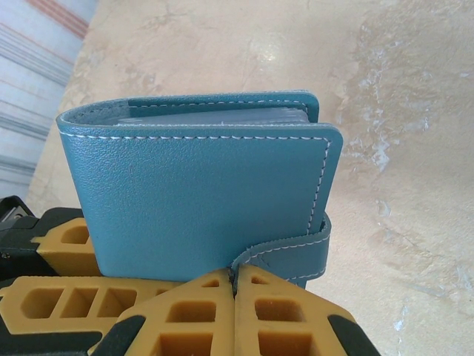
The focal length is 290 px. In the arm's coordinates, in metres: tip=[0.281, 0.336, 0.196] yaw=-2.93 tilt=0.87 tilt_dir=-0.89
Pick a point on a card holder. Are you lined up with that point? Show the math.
Card holder: pixel (187, 199)
Spot straight below the gripper: (339, 268)
Offset right in the image ~ -0.004 m
Offset up in the image ~ 0.023 m
Image right, in the arm's axes = (cos(yaw), sin(yaw)) = (cos(-2.93), sin(-2.93)) = (-0.978, -0.210)
Image up, in the arm's axes = (-sin(yaw), cos(yaw)) = (0.210, -0.978)
Move = offset right * image right + offset up * image up = -0.004 * (-0.978, -0.210) + 0.023 * (0.210, -0.978) = (0.009, -0.022) m
Target = tip + move = (0.281, 0.336) + (0.009, -0.022) = (0.290, 0.314) m
Length of the move = sqrt(0.009**2 + (-0.022)**2) = 0.024 m
Lined up (within 0.02 m)? 0.024 >= 0.02, so no
